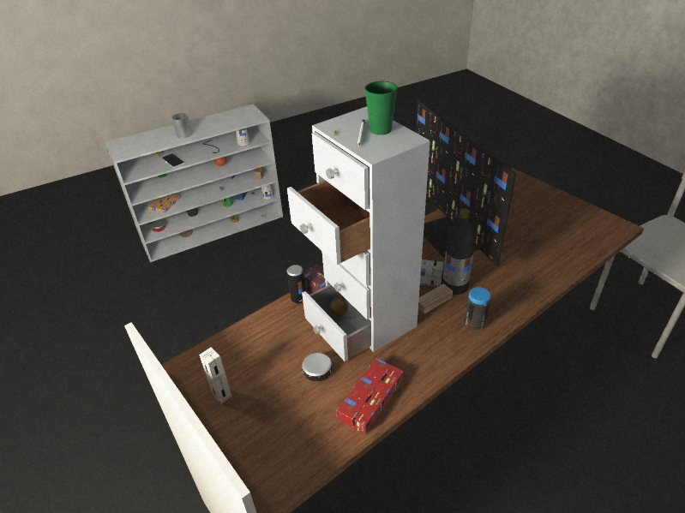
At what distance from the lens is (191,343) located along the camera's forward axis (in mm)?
2793

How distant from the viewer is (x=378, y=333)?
1.584 meters

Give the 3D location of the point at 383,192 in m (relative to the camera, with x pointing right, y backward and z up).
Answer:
(0.098, -1.272, 0.153)

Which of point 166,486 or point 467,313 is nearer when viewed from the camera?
point 467,313

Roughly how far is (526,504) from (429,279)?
101.4cm

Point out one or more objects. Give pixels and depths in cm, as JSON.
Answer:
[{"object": "cup", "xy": [381, 106], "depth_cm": 125.3}, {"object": "box", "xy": [215, 375], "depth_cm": 142.7}, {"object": "can", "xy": [296, 283], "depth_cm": 173.0}, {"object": "bottle", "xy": [459, 253], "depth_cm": 168.2}]

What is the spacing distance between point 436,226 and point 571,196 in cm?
60.8

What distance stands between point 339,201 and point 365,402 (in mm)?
563

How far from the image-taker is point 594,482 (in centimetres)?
214.2

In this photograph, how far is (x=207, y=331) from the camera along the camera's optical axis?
112.33 inches

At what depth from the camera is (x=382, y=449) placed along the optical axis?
90.24 inches

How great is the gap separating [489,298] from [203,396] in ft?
2.893

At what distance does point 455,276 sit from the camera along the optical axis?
68.69 inches

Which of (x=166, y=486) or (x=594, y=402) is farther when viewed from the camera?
(x=594, y=402)

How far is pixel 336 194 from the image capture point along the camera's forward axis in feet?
4.944

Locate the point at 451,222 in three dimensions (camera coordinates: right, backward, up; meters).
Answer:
(0.407, -1.997, 0.128)

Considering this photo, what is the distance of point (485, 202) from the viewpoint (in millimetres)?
1725

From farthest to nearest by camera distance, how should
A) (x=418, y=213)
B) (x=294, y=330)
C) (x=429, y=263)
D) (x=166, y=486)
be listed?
(x=166, y=486), (x=429, y=263), (x=294, y=330), (x=418, y=213)
